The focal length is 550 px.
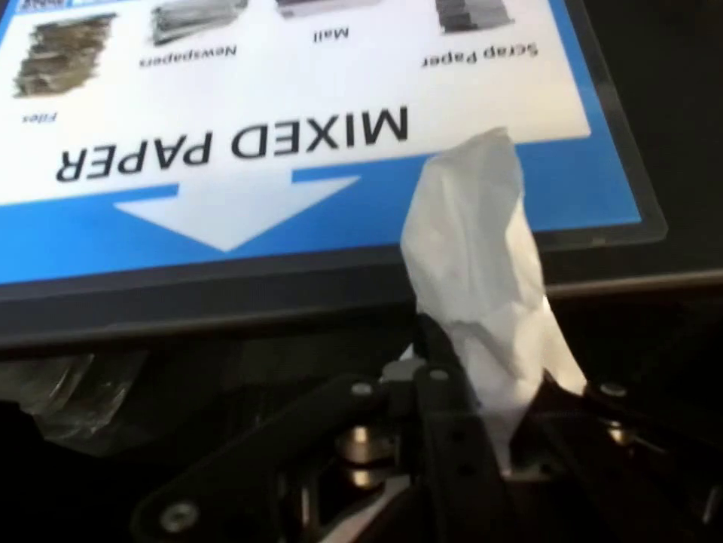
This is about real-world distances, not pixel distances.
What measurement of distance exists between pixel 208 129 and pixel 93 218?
5.7 cm

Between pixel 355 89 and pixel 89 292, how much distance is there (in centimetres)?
12.7

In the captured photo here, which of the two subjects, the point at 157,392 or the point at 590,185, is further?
the point at 157,392

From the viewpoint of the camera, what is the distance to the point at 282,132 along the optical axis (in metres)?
0.216

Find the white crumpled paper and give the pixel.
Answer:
(470, 226)

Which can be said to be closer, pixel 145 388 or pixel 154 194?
pixel 154 194

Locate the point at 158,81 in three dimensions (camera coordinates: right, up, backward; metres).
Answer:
(-0.089, 0.083, -0.241)

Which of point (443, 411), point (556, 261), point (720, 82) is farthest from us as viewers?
point (720, 82)

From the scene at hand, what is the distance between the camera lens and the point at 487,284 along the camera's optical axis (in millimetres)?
137

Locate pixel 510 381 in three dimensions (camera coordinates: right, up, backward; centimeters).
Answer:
(3.4, -2.5, -12.7)

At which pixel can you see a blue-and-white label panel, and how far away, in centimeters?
(256, 151), 21.3 centimeters

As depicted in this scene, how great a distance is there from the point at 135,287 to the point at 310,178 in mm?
73

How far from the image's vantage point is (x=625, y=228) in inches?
7.06

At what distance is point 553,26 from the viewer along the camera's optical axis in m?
0.227

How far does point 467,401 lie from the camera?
0.389ft

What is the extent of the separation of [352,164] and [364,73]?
4.8 centimetres

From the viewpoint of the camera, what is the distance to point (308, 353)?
56.6 centimetres

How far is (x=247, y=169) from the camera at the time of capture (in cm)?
20.9

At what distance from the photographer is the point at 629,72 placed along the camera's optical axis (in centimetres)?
21.1
